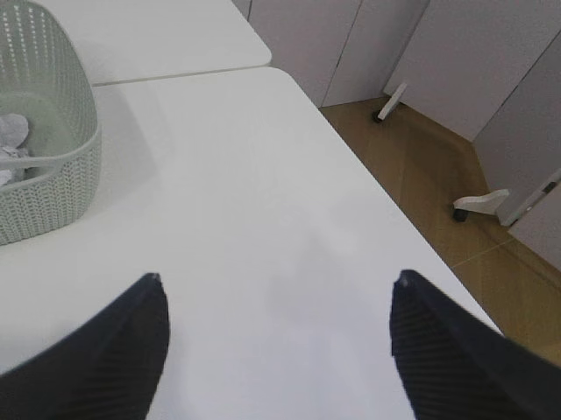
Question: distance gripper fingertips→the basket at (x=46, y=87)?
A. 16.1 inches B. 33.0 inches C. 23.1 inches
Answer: A

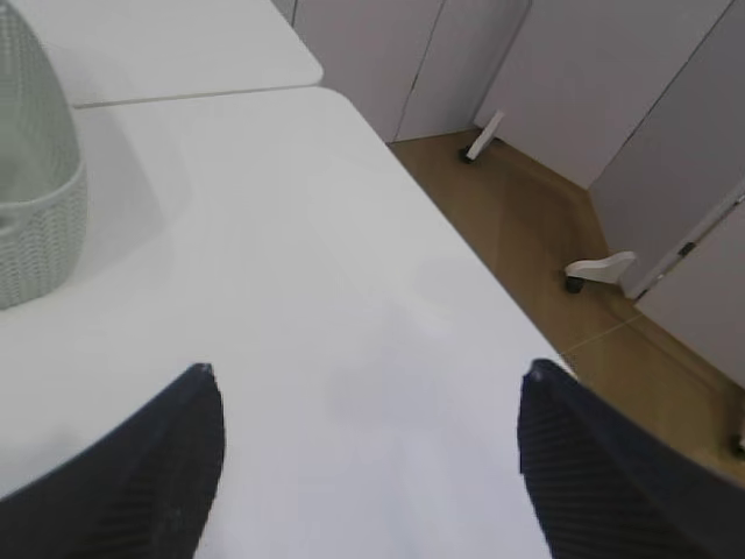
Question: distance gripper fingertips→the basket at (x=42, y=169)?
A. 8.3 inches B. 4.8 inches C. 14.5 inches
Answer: C

